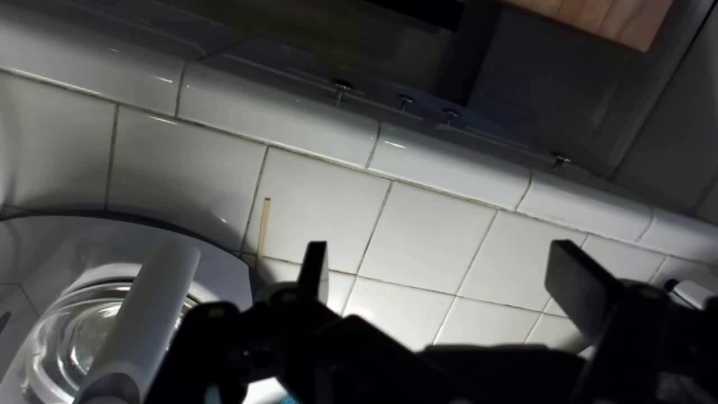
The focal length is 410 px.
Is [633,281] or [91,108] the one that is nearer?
[91,108]

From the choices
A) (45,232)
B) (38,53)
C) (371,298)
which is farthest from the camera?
(371,298)

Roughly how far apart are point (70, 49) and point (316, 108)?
0.576 ft

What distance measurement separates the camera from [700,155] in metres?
0.48

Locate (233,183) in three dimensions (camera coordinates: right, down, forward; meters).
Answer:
(-0.108, -0.018, 0.345)

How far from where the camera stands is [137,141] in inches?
12.59

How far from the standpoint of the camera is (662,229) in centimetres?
43.4

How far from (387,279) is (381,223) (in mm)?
64

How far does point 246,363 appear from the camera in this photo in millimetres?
112

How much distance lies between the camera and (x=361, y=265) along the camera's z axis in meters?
0.40

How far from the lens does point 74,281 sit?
30.1 cm

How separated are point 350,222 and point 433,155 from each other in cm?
9.5

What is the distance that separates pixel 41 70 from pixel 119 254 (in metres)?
0.14

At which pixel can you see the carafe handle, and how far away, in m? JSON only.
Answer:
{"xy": [148, 315], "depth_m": 0.226}

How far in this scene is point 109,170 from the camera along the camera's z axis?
32.6 centimetres

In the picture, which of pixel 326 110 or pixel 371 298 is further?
pixel 371 298

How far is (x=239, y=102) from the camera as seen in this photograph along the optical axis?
31.8 cm

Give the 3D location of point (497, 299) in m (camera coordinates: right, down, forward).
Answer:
(0.145, 0.101, 0.438)
